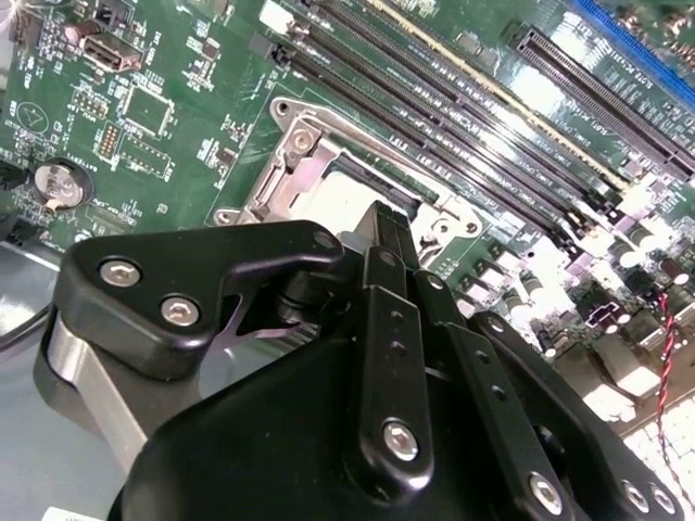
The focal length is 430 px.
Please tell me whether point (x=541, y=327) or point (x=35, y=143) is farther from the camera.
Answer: point (x=541, y=327)
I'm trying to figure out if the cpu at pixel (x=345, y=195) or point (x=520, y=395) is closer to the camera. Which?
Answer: point (x=520, y=395)
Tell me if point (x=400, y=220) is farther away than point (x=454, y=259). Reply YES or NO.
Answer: NO
